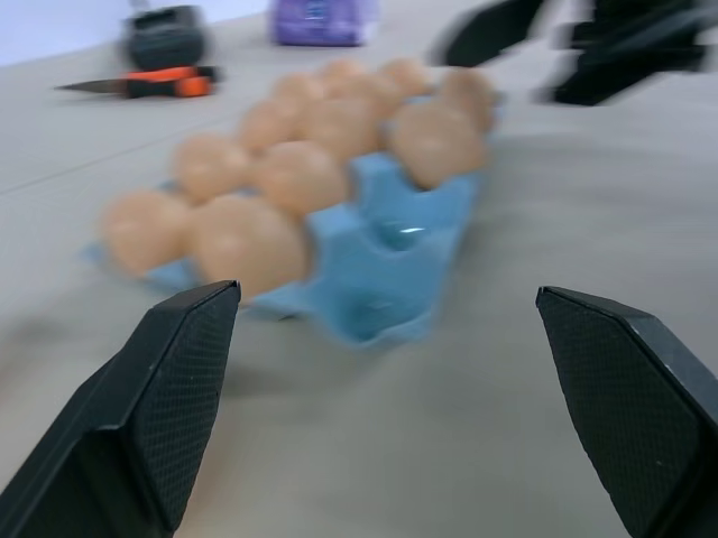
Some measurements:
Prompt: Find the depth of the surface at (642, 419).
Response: 0.066 meters

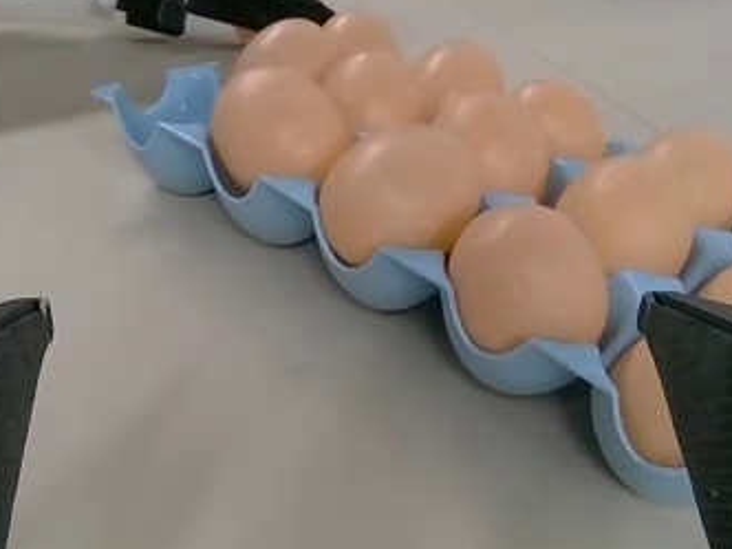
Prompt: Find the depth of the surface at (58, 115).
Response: 0.348 meters

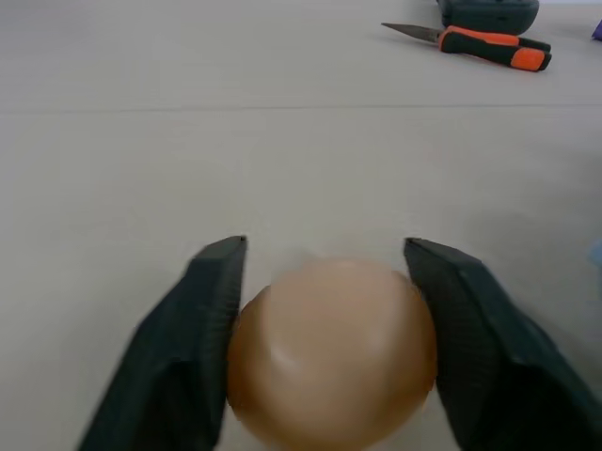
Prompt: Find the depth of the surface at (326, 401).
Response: 0.065 meters

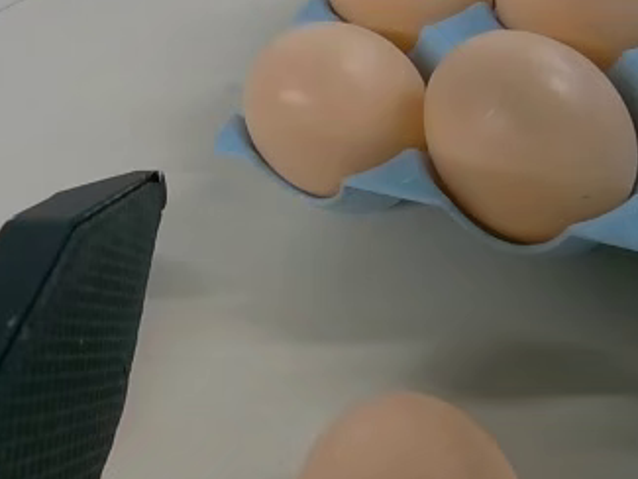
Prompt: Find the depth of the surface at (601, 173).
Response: 0.137 meters

